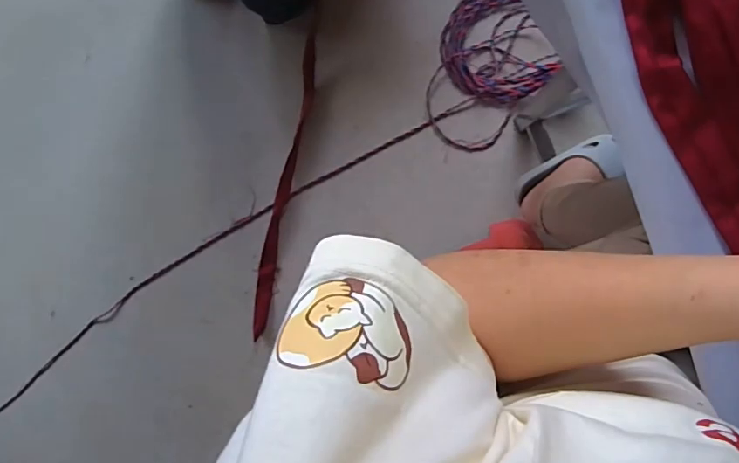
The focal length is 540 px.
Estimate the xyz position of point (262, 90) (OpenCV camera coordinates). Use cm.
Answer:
(-23.6, -29.5, 110.8)

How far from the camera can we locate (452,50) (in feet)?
3.420

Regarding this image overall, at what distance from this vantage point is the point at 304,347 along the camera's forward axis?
178 mm

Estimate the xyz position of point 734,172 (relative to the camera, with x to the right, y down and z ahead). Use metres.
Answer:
(0.234, -0.036, 0.288)

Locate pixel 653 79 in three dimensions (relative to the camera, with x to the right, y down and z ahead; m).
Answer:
(0.176, -0.095, 0.293)

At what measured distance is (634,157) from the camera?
317 millimetres

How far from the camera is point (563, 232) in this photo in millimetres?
771

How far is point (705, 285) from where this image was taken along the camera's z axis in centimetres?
19.9

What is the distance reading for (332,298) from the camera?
197mm

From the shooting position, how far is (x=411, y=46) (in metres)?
1.060

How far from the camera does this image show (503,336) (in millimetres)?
272

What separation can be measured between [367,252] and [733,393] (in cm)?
29.7

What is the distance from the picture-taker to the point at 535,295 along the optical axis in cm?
25.6
